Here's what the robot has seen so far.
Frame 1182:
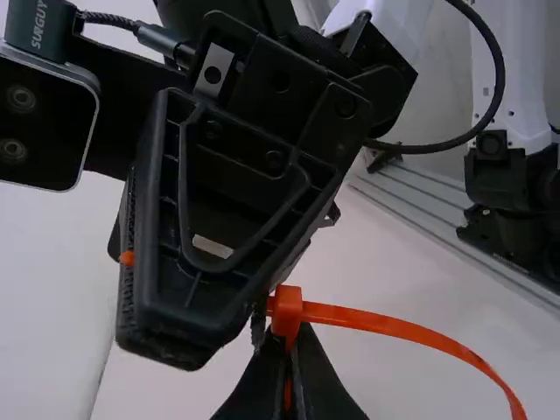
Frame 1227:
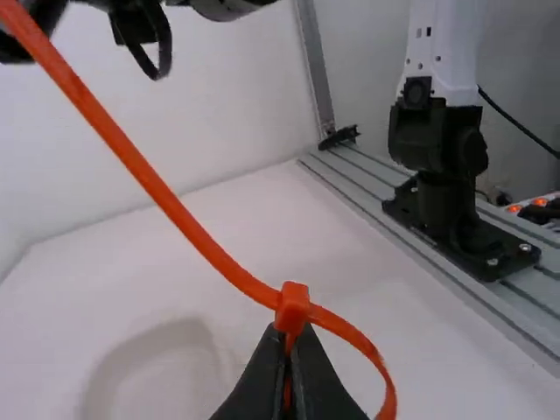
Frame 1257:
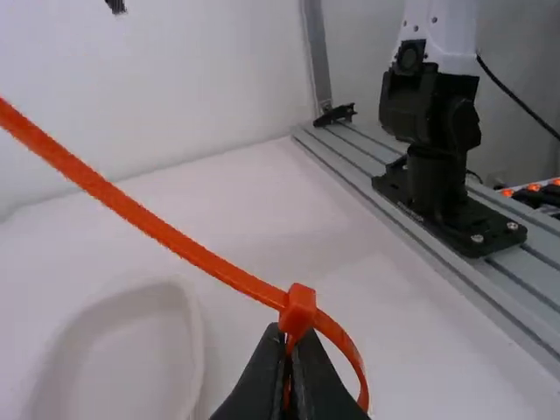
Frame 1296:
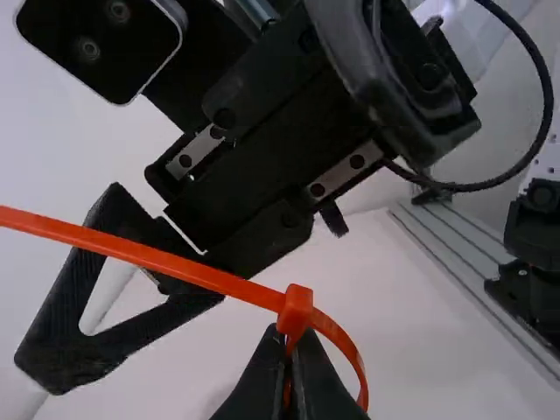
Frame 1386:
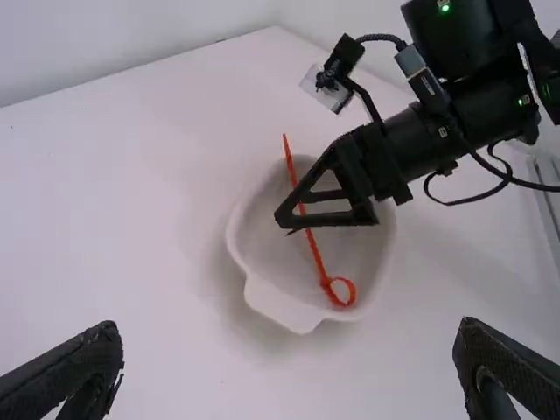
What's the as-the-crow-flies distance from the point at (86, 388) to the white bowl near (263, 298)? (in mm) 168 millimeters.
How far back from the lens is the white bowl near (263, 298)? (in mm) 245 millimeters.
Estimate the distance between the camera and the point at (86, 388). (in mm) 81 millimeters.
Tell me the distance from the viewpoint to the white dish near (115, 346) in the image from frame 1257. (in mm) 348 millimeters.
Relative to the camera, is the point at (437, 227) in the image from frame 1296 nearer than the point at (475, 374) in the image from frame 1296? No.
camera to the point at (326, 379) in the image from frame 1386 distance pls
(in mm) 261 millimeters.
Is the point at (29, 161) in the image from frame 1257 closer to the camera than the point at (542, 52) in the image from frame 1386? No.
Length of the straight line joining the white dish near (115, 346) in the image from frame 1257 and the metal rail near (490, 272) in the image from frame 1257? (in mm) 374 millimeters.
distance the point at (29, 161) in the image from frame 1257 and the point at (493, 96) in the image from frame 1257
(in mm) 1236 millimeters.
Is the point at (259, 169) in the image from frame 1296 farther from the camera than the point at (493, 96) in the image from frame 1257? No.
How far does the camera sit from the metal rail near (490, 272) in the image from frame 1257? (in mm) 309 millimeters.
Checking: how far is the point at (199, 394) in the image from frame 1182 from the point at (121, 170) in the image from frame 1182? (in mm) 494 millimeters.
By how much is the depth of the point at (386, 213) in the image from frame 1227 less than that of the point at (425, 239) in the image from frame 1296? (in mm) 180 millimeters.
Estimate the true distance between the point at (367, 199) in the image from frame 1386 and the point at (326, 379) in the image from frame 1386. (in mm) 142 millimeters.
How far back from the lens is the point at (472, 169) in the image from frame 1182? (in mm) 379 millimeters.
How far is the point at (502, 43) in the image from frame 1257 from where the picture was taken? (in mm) 902 millimeters.
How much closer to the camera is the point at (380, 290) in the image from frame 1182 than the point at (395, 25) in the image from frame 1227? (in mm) 264 millimeters.
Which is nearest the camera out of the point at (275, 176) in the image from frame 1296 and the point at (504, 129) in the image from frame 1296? The point at (275, 176) in the image from frame 1296.
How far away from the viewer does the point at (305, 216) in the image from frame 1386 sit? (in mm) 262 millimeters.
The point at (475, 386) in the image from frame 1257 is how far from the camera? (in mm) 252 millimeters.
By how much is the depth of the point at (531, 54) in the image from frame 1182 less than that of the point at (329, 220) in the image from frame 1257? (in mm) 178 millimeters.
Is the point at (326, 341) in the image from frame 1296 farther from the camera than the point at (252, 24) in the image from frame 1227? No.
